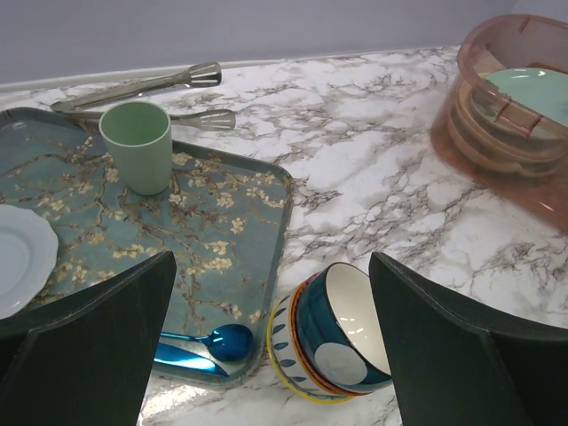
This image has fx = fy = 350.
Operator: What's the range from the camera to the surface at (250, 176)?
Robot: Its depth is about 516 mm.
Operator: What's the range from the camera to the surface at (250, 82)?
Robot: Its depth is about 641 mm.
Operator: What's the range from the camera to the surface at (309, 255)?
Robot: Its depth is about 465 mm.
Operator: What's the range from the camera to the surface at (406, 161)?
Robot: Its depth is about 586 mm.
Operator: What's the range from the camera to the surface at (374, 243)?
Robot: Its depth is about 489 mm.
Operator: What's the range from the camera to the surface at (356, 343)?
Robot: Its depth is about 264 mm.
